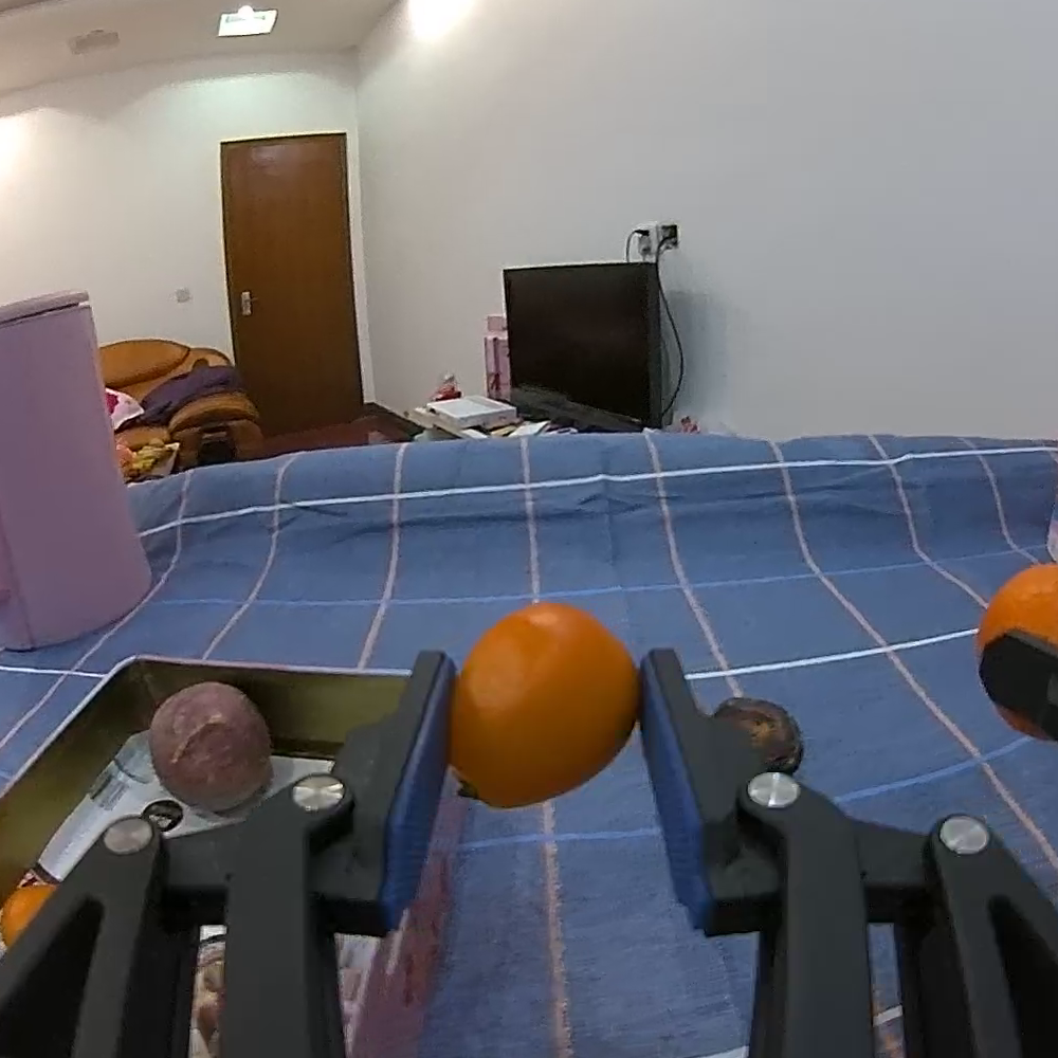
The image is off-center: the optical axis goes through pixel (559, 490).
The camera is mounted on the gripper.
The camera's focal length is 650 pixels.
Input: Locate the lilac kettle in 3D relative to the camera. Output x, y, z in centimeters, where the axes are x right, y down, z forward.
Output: (-30.4, 3.8, 31.6)
